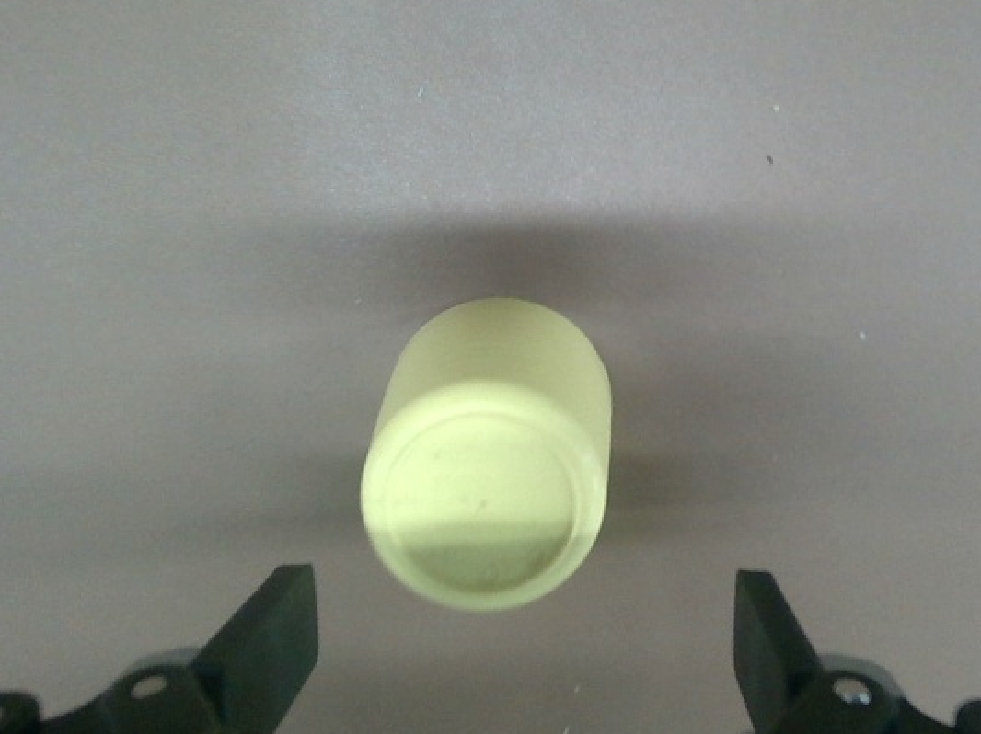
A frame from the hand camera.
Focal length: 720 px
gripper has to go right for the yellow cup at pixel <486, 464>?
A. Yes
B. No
B. No

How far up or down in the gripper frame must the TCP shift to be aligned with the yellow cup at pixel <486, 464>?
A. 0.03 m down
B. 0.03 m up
B. 0.03 m up

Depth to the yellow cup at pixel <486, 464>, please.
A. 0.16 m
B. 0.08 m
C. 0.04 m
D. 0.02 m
A. 0.16 m

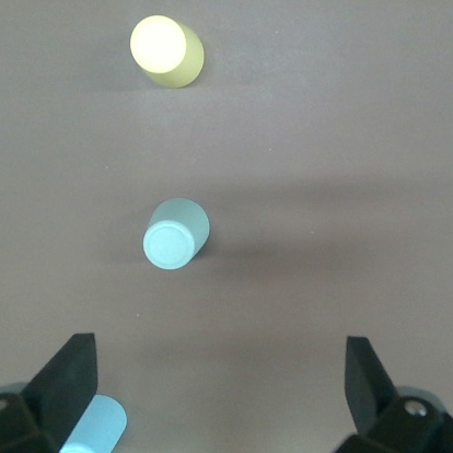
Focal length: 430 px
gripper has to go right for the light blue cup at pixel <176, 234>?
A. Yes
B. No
B. No

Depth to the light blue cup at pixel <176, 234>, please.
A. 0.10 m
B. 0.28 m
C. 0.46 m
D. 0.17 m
C. 0.46 m

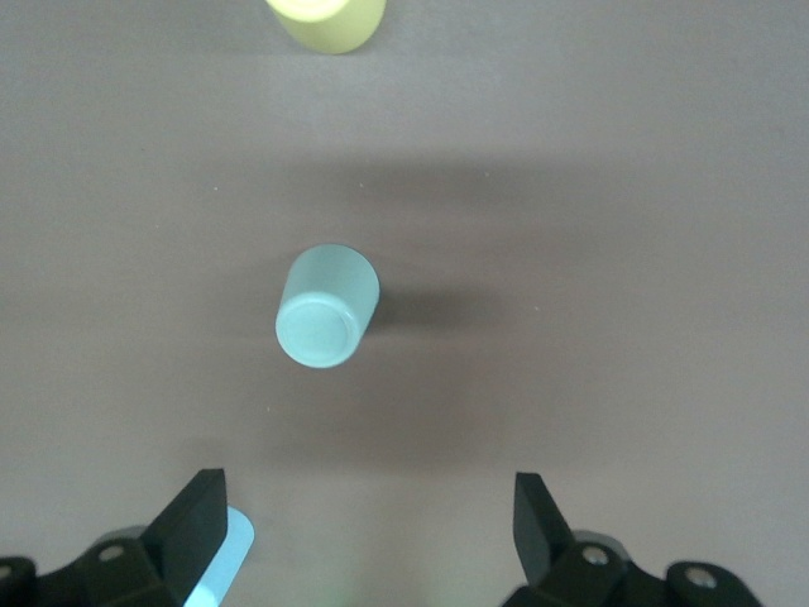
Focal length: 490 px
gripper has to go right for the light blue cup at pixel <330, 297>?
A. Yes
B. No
B. No

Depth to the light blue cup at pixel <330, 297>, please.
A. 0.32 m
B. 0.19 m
A. 0.32 m

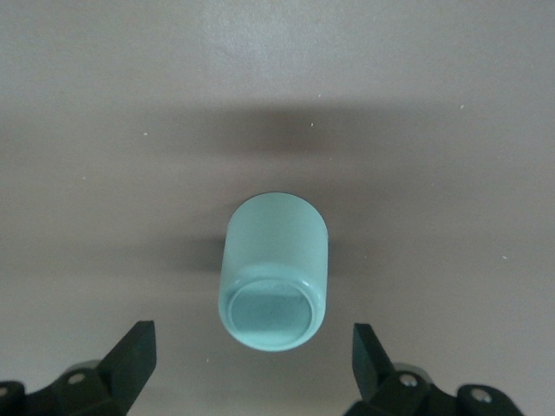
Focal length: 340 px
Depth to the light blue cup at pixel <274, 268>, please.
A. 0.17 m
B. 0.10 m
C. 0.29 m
A. 0.17 m

